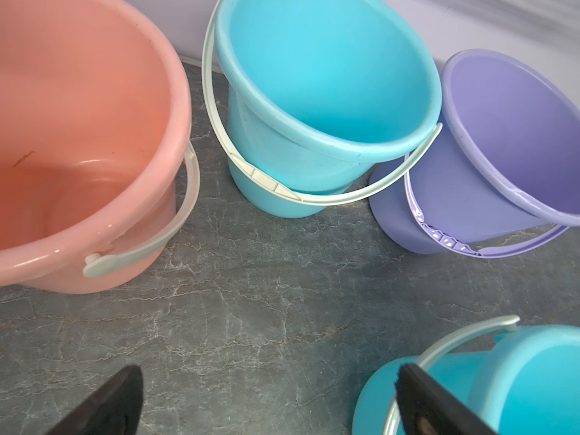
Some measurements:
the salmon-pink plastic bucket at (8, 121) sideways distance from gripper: left by 24 cm
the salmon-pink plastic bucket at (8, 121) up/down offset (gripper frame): up by 6 cm
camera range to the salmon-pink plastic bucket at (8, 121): 24 cm
